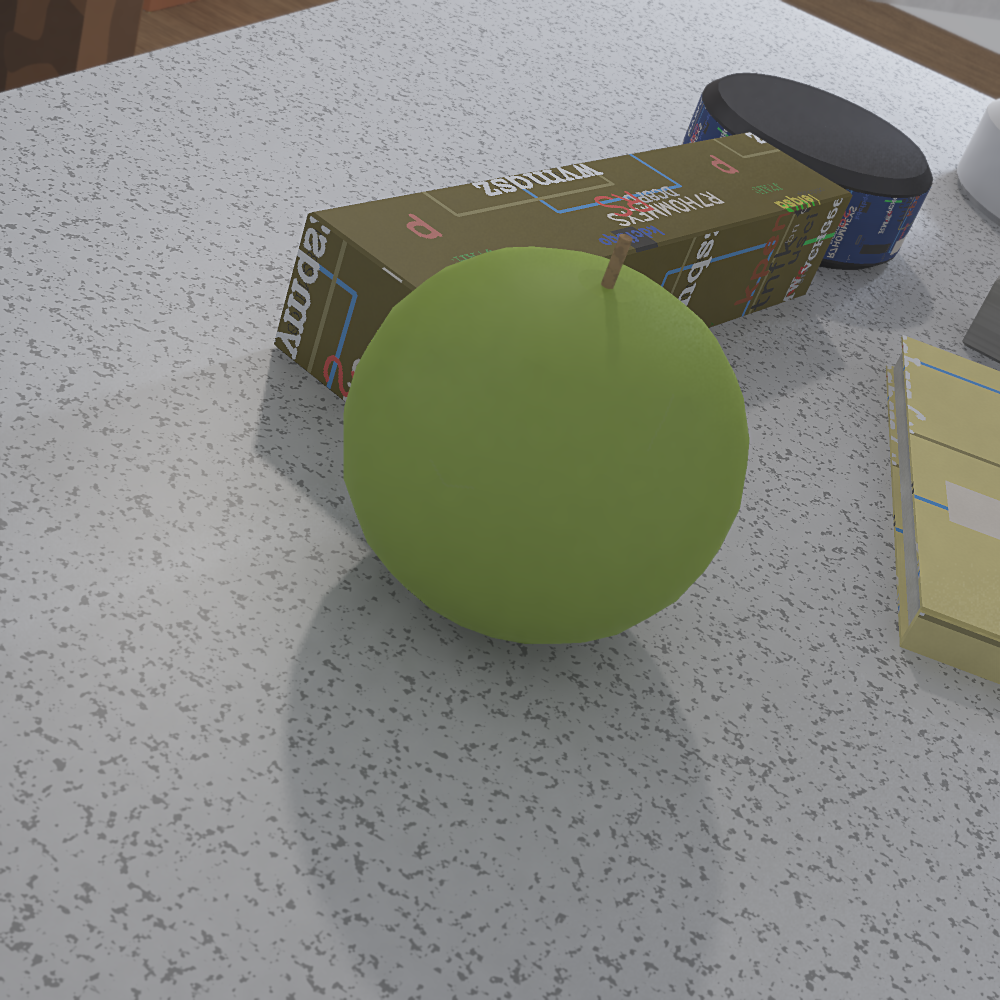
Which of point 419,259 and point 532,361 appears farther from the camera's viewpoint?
point 419,259

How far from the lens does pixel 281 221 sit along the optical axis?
431 mm

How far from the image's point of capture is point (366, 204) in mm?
368

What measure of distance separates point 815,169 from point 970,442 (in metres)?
0.122

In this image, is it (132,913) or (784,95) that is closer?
(132,913)

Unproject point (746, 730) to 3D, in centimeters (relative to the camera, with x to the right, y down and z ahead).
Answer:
(5.0, 4.7, 31.5)

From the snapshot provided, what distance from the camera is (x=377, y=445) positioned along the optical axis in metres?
0.283

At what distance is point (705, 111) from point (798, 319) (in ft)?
0.290

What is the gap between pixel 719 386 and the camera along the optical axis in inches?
11.28

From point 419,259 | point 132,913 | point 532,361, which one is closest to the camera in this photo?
point 132,913

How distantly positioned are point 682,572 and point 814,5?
14.919ft

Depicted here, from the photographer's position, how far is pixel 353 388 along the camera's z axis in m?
0.297

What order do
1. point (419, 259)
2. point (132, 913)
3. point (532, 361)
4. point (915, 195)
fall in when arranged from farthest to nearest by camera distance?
point (915, 195)
point (419, 259)
point (532, 361)
point (132, 913)

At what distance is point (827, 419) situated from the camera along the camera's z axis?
436 millimetres

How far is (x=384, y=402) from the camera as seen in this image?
0.282 metres

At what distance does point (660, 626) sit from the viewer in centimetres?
33.4

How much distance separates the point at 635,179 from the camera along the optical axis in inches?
17.07

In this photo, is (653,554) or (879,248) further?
(879,248)

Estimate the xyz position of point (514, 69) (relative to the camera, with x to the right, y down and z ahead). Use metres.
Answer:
(0.005, -0.163, 0.589)

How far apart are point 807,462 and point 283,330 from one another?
5.61 inches

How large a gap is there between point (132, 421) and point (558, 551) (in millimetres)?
112

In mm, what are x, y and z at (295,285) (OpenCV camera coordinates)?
(-48, -50, 366)

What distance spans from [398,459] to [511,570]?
0.093 feet
